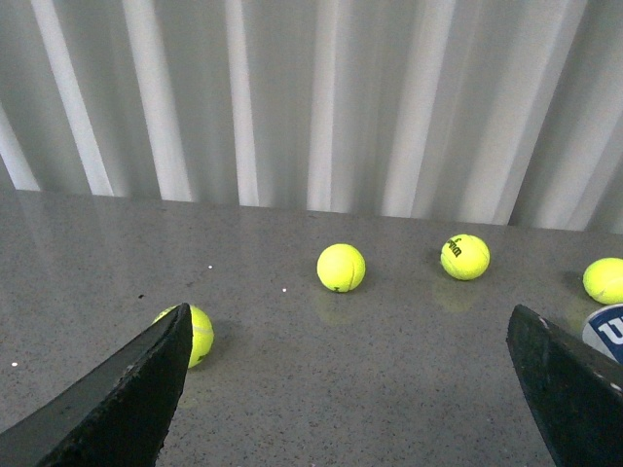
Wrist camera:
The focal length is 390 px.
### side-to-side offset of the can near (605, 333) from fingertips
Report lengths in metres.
Close to 0.288 m to the right.

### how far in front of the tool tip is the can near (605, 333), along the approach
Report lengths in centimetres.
Around 21.0 cm to go.

